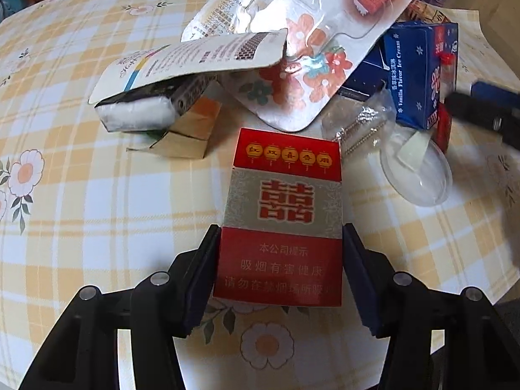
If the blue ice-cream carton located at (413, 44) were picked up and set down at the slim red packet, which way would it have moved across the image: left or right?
Left
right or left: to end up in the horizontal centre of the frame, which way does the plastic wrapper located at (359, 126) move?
Left
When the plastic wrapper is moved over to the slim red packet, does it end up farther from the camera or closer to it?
Closer
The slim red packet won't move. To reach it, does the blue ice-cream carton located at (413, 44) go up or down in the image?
Down
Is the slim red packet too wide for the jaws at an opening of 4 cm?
Yes
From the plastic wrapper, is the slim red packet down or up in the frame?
Down
